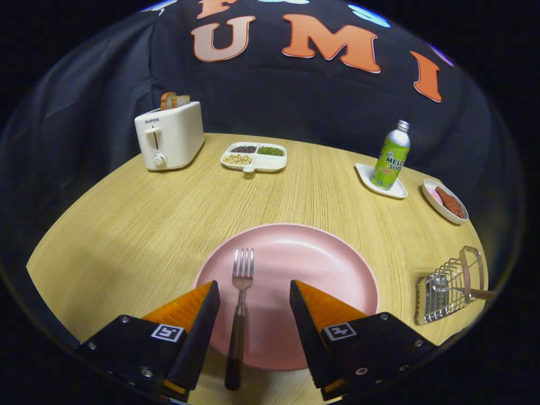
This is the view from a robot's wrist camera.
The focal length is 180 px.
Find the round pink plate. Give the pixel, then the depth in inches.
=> column 317, row 264, 8.4 inches
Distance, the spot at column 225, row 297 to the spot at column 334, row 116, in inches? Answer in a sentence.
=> It's about 26.4 inches.
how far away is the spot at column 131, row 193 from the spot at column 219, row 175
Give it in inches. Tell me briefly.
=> 7.8 inches
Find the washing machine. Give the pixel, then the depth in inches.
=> There isn't a washing machine in this view.
